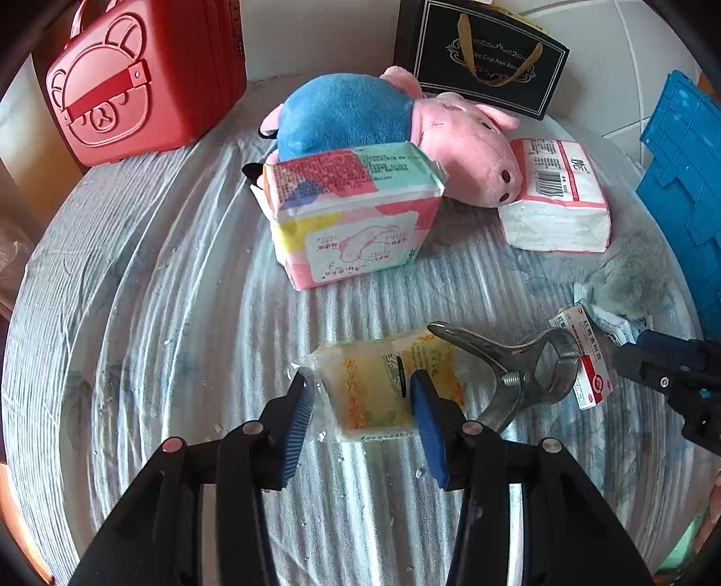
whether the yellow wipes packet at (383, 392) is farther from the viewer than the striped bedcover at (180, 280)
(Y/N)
N
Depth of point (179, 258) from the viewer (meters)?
0.181 m
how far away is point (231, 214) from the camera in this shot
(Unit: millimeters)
203 mm
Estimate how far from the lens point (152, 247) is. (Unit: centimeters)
18.6 cm
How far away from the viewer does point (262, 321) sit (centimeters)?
16.5 cm
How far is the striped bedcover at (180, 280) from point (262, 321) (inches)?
3.0 in
